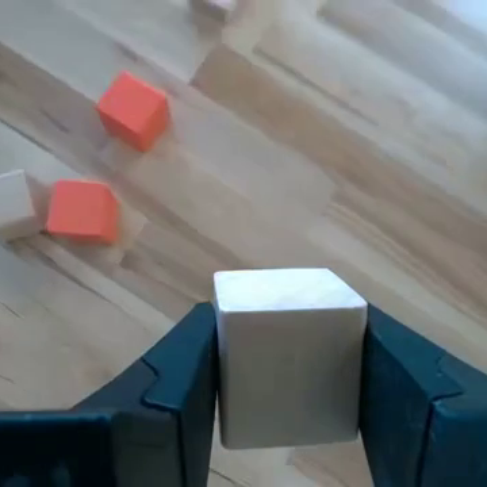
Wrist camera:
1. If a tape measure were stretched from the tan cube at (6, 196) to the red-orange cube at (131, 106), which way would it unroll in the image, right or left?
right
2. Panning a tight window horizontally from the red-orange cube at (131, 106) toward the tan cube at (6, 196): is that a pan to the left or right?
left
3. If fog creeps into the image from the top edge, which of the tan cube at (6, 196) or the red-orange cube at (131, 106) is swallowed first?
the red-orange cube
